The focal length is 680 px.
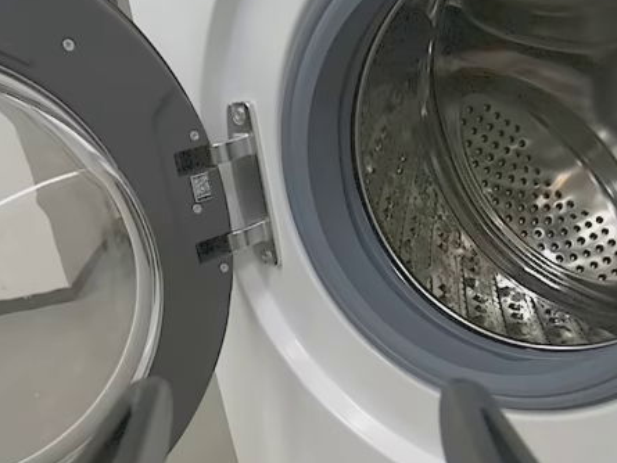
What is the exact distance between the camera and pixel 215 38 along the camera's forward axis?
54.5 centimetres

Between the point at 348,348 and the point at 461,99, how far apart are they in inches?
15.22

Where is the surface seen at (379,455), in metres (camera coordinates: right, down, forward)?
(0.059, 0.189, 0.560)

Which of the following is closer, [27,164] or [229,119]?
[27,164]

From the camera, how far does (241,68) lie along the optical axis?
554 millimetres

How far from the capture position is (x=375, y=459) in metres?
0.565

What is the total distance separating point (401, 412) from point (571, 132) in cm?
38.0

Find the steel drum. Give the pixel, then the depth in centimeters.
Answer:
[534,153], 78.0 centimeters

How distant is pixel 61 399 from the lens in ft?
1.605

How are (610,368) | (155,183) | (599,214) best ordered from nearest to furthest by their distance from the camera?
(610,368), (155,183), (599,214)

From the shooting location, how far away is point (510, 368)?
49.3 centimetres

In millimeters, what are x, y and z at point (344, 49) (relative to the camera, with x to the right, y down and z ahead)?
(23, -128, 513)

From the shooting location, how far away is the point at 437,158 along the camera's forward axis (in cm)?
84.7

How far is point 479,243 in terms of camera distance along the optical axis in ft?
2.682

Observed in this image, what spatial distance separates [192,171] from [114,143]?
68 millimetres

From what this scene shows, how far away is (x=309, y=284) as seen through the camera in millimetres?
579

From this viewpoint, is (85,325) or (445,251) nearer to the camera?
(85,325)

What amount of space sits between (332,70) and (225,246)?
0.529ft
